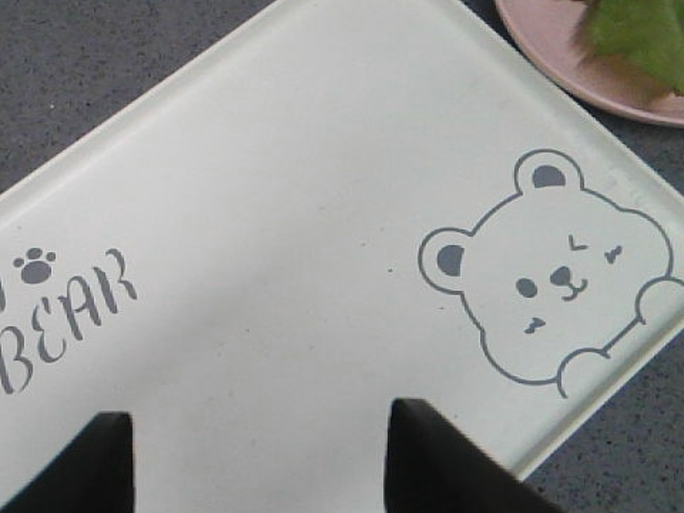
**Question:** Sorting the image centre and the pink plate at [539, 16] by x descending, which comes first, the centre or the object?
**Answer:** the object

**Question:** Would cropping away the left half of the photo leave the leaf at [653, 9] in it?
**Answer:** yes

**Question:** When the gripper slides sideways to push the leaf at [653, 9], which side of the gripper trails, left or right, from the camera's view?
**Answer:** left

